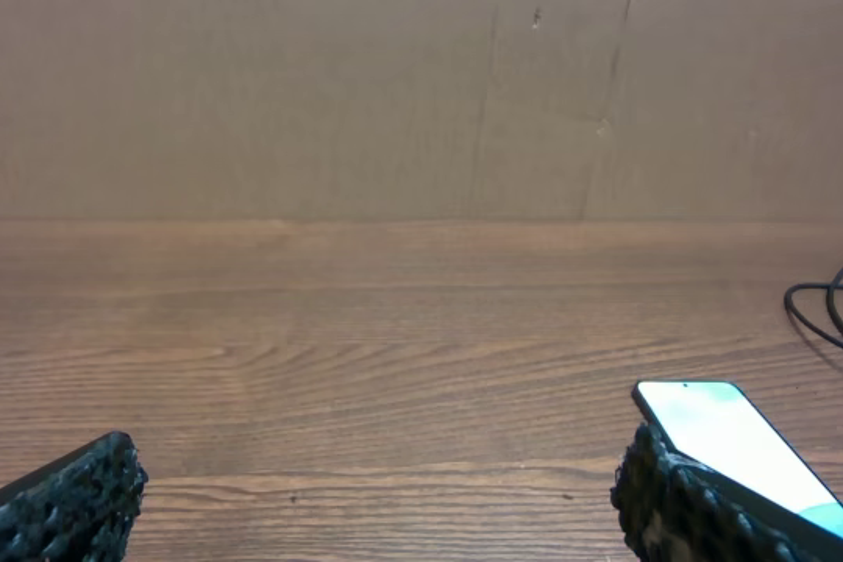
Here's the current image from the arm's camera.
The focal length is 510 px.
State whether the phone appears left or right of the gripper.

Right.

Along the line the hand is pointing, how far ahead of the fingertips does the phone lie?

18.4 cm.

